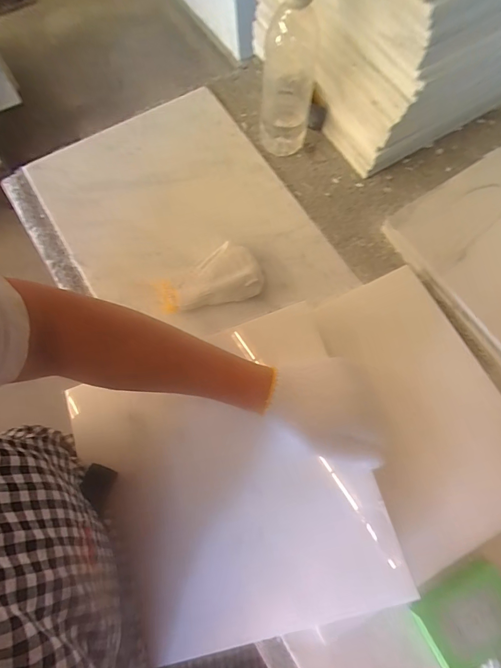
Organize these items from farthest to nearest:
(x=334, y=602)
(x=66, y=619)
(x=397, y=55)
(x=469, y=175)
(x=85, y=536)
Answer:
1. (x=469, y=175)
2. (x=397, y=55)
3. (x=334, y=602)
4. (x=85, y=536)
5. (x=66, y=619)

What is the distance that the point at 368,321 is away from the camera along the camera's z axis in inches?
17.81

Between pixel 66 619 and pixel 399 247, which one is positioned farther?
pixel 399 247

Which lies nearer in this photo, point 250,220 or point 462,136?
point 250,220

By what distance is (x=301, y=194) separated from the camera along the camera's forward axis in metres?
0.537

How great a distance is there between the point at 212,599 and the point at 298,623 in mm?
86

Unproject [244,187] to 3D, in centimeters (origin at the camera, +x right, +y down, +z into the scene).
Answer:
(-0.8, -20.2, 52.4)

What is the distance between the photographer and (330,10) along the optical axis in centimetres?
42.4

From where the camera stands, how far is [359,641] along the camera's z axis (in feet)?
1.133

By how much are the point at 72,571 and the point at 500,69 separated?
701mm

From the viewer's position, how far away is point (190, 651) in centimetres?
34.3

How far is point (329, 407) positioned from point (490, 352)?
0.259m

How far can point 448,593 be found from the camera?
0.350 metres

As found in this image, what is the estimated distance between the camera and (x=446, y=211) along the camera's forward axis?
49.8 cm

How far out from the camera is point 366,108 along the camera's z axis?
0.495m

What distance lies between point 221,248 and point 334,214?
17.2 centimetres

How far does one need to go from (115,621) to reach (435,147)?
691mm

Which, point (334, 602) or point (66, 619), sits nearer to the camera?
point (66, 619)

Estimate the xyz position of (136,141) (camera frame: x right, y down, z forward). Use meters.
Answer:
(-0.164, -0.277, 0.551)

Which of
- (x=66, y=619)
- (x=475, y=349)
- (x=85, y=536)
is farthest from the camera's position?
(x=475, y=349)

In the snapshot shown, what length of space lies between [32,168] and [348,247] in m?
0.461

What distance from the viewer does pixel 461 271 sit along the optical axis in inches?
18.69

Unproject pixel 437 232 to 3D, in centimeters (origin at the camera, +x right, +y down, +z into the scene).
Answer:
(24.6, -13.3, 49.5)
